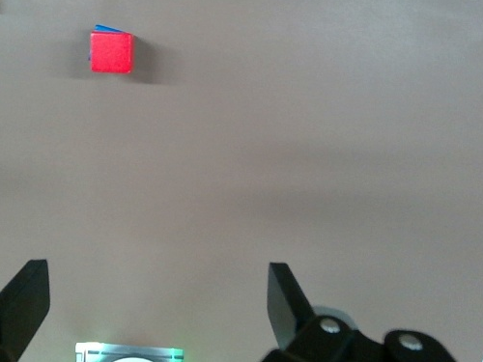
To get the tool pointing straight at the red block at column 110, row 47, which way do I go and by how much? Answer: left 8.5cm, up 13.6cm
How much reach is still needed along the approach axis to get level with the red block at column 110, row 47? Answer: 34.0cm
